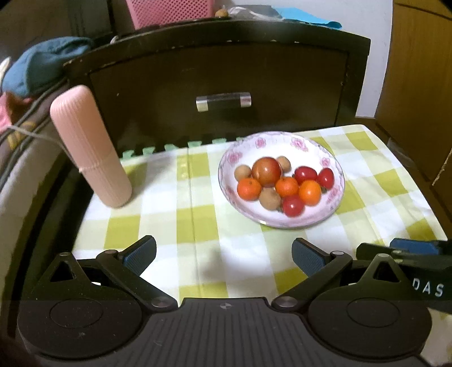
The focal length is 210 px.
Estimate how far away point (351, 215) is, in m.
0.264
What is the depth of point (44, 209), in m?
0.233
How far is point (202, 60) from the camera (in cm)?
28.0
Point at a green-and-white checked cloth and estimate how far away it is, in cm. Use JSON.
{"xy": [197, 197], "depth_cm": 30.9}
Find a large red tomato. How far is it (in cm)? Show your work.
Pixel: (267, 171)
Endpoints: (256, 161), (277, 181)
Size in pixels = sqrt((277 - 256)^2 + (181 - 161)^2) = 29 px
True size: about 3.9 cm
Distance = focal length * true size / size in pixels = 210 * 3.9 / 29 = 28.2 cm
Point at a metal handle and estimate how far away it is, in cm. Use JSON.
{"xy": [223, 102], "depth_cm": 32.1}
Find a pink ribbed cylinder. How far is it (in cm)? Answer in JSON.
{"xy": [90, 147], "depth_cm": 21.2}
